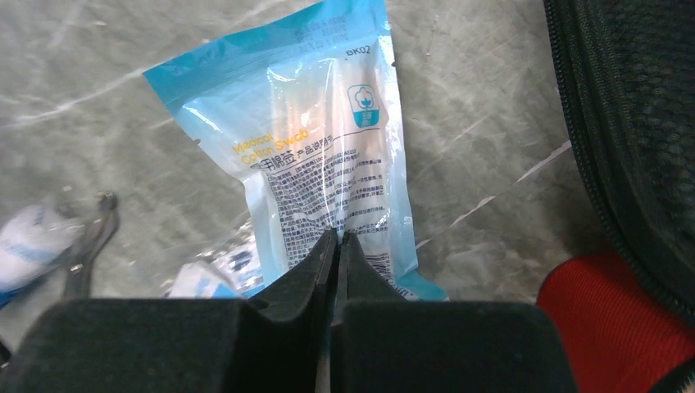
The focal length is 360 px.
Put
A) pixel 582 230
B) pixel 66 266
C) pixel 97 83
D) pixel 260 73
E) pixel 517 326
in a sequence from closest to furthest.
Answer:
1. pixel 517 326
2. pixel 260 73
3. pixel 582 230
4. pixel 97 83
5. pixel 66 266

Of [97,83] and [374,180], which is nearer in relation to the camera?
[374,180]

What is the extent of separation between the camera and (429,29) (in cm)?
17.2

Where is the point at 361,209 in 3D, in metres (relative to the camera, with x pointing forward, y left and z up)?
(0.144, -0.003, -0.006)

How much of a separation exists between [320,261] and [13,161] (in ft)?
0.76

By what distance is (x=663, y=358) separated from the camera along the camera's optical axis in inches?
4.22

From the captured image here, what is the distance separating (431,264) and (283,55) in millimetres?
127

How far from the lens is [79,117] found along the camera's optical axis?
0.20 meters

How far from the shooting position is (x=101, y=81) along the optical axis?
199mm

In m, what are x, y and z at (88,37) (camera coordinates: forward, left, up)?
(0.195, 0.148, 0.088)

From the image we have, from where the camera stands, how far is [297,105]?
13.8 centimetres

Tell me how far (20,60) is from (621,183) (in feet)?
0.97

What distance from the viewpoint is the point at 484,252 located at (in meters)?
0.19

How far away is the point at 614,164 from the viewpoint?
0.332 ft

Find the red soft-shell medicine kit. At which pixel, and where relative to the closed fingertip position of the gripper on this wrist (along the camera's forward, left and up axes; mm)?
(615, 319), offset (-17, -104, -28)

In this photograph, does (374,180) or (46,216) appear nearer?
(374,180)

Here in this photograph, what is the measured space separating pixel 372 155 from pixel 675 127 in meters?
0.09

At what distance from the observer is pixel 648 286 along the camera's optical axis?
10.1 centimetres

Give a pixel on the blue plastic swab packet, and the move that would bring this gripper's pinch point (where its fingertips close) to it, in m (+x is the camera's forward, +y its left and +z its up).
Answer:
(311, 138), offset (-0.009, 0.011, 0.041)
